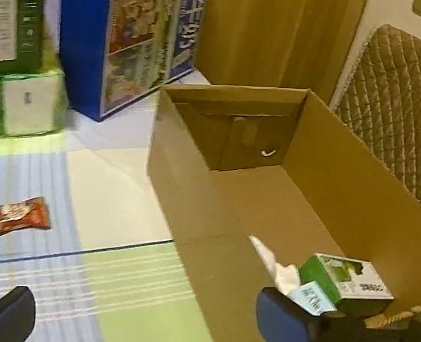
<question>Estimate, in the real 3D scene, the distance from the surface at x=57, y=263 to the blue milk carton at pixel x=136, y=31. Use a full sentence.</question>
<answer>The surface at x=57, y=263 and the blue milk carton at pixel x=136, y=31 sit about 35.8 cm from each other.</answer>
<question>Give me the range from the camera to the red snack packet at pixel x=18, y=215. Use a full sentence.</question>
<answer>The estimated depth of the red snack packet at pixel x=18, y=215 from the camera is 41.3 cm.</answer>
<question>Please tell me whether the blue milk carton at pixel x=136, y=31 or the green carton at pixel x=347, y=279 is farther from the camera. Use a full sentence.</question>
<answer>Checking the blue milk carton at pixel x=136, y=31 against the green carton at pixel x=347, y=279, the farther from the camera turns out to be the blue milk carton.</answer>
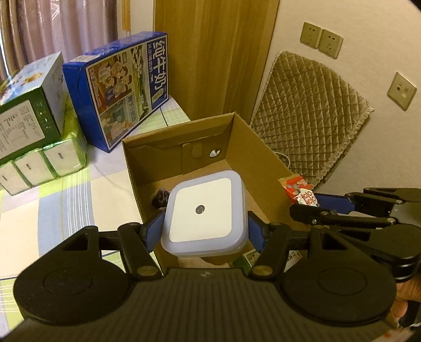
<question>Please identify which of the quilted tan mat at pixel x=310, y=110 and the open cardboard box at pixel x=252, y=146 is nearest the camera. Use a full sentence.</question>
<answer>In the depth comparison of the quilted tan mat at pixel x=310, y=110 and the open cardboard box at pixel x=252, y=146, the closer one is the open cardboard box.</answer>
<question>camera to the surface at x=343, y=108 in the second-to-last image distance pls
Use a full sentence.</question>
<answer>The z-distance from the camera to the surface at x=343, y=108 in the second-to-last image is 100.5 cm.</answer>
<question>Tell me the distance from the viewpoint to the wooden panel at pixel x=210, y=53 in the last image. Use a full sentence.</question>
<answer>The wooden panel at pixel x=210, y=53 in the last image appears at a camera distance of 61.0 cm.</answer>
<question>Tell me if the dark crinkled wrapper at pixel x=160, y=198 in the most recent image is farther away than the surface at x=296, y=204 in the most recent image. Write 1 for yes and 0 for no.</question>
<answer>1</answer>
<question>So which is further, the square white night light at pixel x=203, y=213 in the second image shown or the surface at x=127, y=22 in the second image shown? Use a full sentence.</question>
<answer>As for the square white night light at pixel x=203, y=213 in the second image shown and the surface at x=127, y=22 in the second image shown, the farther away is the surface at x=127, y=22 in the second image shown.</answer>
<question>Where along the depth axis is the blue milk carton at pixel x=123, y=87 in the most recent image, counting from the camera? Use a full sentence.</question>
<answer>From the lens, the blue milk carton at pixel x=123, y=87 in the most recent image is about 39.5 cm away.</answer>
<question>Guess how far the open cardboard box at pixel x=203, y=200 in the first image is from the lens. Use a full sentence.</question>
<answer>The distance between the lens and the open cardboard box at pixel x=203, y=200 in the first image is 37.5 cm.</answer>
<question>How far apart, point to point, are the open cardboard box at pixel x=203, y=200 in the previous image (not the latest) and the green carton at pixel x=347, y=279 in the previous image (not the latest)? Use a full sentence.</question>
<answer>The vector from the open cardboard box at pixel x=203, y=200 in the previous image (not the latest) to the green carton at pixel x=347, y=279 in the previous image (not the latest) has a length of 16.5 cm.</answer>
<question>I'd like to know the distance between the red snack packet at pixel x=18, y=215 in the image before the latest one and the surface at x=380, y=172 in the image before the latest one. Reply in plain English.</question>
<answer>Straight-line distance, the red snack packet at pixel x=18, y=215 in the image before the latest one to the surface at x=380, y=172 in the image before the latest one: 40.3 cm.</answer>
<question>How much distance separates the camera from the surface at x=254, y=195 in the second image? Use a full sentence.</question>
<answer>The surface at x=254, y=195 in the second image appears at a camera distance of 38.6 cm.</answer>
